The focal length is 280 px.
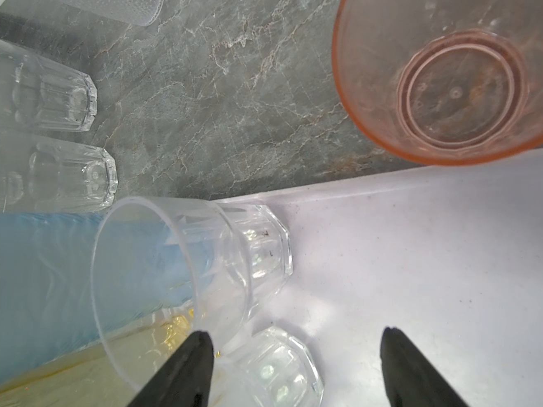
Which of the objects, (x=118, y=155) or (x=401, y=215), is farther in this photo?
(x=118, y=155)

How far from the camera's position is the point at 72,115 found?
13.12 inches

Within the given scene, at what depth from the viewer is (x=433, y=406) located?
6.1 centimetres

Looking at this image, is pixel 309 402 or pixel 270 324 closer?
pixel 309 402

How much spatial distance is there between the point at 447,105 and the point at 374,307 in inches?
4.39

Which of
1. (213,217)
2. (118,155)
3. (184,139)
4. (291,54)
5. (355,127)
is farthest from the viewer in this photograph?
(118,155)

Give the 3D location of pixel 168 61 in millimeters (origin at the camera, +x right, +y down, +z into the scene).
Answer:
(-94, -125, 259)

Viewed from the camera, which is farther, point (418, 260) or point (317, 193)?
point (317, 193)

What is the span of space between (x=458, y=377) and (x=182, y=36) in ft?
0.993

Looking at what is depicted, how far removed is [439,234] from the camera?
0.138m

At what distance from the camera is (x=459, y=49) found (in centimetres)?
12.8

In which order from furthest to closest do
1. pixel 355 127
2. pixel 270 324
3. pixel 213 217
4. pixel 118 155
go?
pixel 118 155, pixel 270 324, pixel 355 127, pixel 213 217

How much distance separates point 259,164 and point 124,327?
0.122 meters

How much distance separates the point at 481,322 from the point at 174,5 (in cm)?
31.8

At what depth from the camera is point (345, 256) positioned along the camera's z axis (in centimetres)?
16.9

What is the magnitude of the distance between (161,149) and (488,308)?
0.270 metres

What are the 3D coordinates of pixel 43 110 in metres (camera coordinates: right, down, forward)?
(-0.237, -0.092, 0.307)

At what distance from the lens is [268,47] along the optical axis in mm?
195

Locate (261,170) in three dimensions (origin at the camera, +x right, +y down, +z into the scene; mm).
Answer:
(-7, -23, 206)

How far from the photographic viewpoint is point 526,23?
0.112 meters

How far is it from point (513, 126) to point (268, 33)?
160 mm

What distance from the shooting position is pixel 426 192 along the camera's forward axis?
14.0 centimetres

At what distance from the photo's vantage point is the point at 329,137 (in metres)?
0.173
